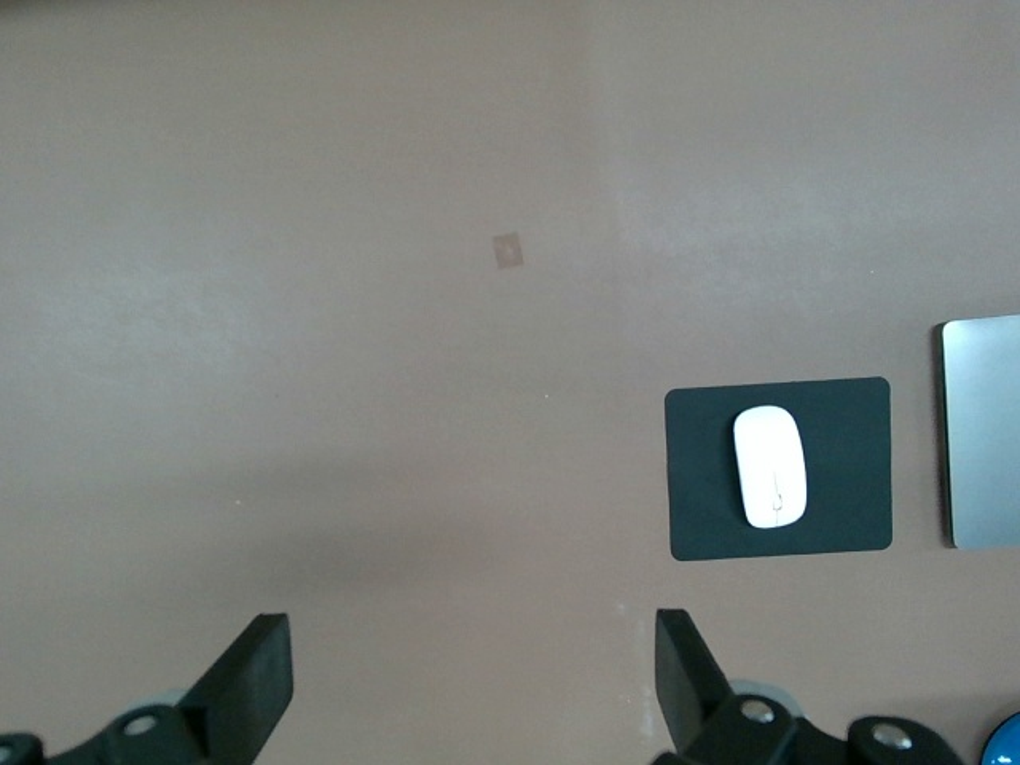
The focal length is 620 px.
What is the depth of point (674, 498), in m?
0.57
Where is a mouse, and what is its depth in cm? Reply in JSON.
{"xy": [767, 437], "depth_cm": 55.5}
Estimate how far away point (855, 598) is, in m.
0.58
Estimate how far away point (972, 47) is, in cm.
53.0
